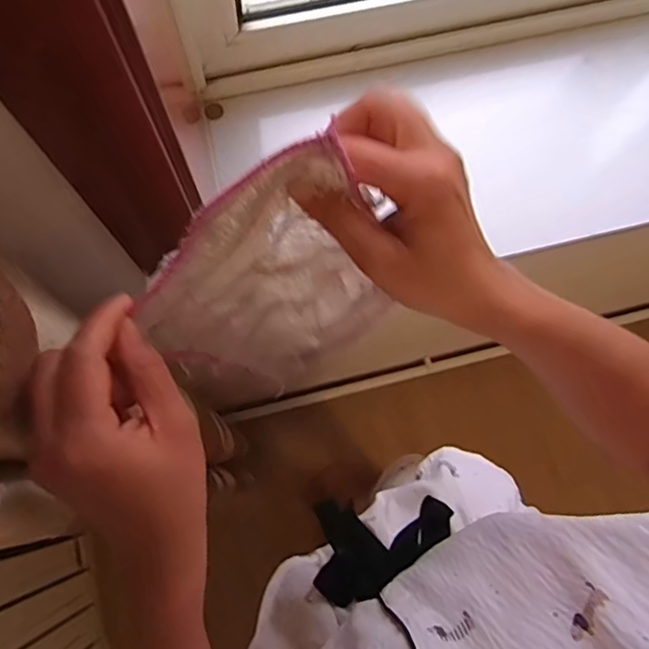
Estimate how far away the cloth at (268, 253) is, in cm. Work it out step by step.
Edges: (161, 356), (382, 193)
Real size: about 18.6 cm
Apparent size = sqrt((382 - 161)^2 + (356 - 193)^2) = 275 px
Focal length: about 560 px
Distance = focal length * real size / apparent size = 560 * 18.6 / 275 = 37.9 cm
